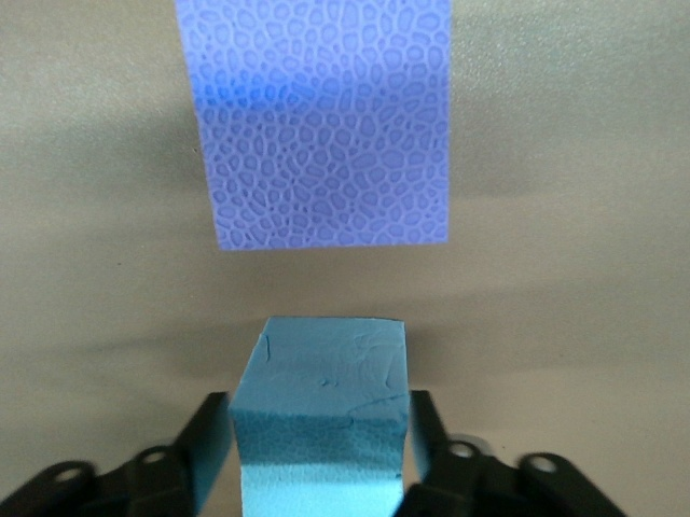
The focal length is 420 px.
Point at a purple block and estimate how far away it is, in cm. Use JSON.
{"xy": [319, 96], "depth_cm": 9.2}
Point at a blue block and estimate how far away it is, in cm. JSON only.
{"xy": [319, 404], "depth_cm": 13.9}
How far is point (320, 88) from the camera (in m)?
0.091
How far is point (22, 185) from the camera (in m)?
0.171
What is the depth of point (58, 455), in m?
0.227
